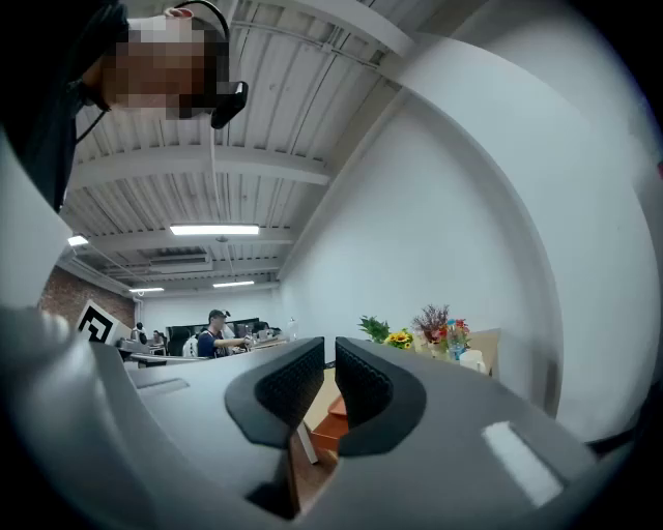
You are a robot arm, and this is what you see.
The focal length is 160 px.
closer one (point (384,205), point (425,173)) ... Point (425,173).
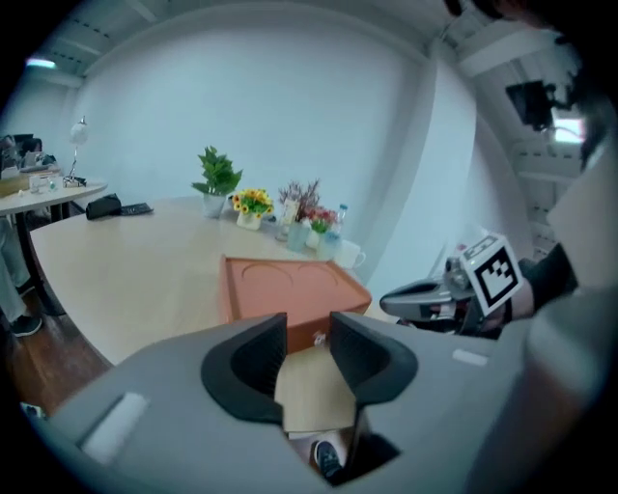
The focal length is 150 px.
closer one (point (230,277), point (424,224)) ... Point (230,277).
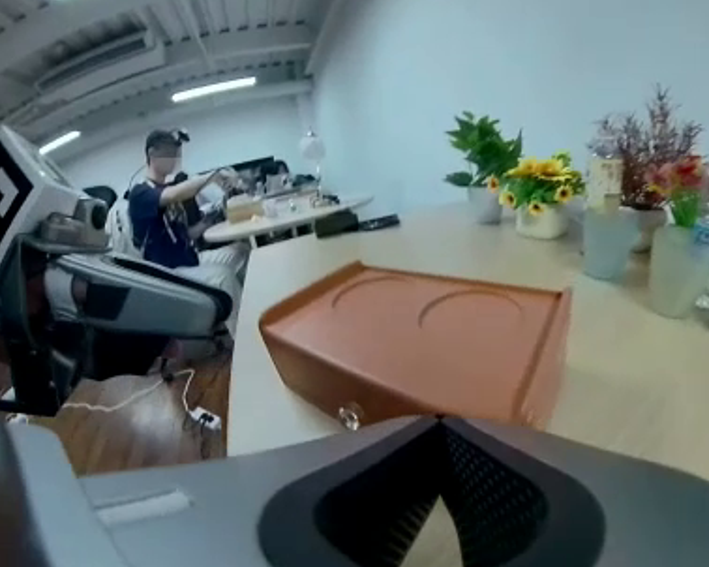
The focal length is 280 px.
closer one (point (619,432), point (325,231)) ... Point (619,432).
